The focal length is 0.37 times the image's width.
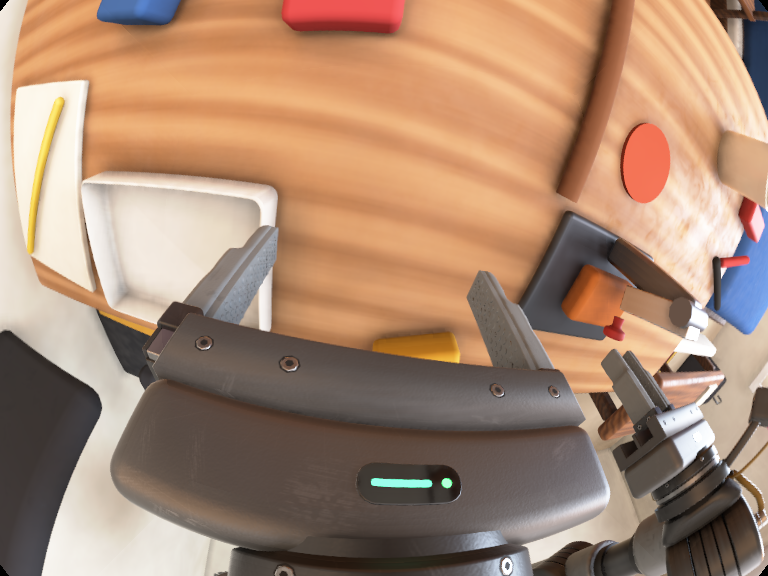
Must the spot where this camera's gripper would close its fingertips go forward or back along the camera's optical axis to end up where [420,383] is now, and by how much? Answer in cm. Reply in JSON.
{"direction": "back", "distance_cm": 9.0}

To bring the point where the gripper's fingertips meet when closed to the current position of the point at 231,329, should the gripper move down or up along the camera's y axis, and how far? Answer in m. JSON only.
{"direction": "down", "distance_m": 0.023}

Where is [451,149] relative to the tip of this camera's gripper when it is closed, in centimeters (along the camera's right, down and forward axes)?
(5.6, -9.5, 4.9)

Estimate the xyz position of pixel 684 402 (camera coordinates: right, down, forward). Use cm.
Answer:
(177.7, 67.7, 90.3)

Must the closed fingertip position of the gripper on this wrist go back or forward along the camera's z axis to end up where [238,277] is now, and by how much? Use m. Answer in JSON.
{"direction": "back", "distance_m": 0.055}

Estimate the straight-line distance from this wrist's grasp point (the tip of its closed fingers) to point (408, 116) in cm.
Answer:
12.2

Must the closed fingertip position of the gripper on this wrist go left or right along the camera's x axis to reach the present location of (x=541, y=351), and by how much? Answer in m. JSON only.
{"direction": "right", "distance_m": 0.068}

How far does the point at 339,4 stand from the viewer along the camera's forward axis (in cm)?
11.2

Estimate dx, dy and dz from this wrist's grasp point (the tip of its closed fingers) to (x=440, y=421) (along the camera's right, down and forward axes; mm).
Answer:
(15, 41, -98)

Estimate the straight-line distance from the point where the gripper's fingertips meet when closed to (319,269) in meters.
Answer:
0.120

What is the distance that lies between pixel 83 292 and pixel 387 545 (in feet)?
1.701

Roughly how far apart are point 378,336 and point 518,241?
0.572 ft

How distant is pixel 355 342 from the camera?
1.017 feet

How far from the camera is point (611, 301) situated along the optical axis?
239mm

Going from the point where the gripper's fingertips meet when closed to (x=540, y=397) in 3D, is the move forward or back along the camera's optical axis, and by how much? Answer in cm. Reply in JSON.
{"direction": "back", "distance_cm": 8.7}

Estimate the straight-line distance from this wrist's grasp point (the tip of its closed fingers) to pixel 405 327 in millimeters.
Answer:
159

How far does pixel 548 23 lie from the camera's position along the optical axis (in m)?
0.132

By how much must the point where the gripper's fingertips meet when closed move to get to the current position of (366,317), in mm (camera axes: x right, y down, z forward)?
(-15, 43, 138)

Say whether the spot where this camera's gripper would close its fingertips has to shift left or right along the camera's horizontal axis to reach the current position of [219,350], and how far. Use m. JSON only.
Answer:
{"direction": "left", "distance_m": 0.033}

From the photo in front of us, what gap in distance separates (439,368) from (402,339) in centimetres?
23.1
